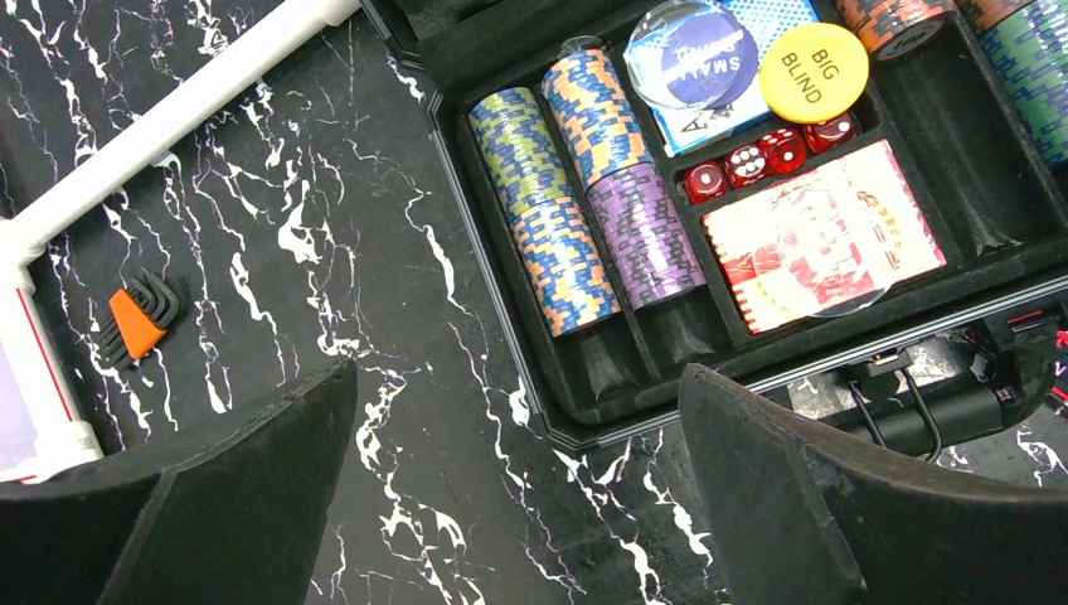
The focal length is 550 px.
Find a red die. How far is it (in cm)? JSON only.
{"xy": [780, 144], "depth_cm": 27.0}
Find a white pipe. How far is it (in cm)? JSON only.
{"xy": [91, 182], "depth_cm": 40.2}
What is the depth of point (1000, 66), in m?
0.246
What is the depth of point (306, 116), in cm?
37.7
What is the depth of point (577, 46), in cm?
28.7
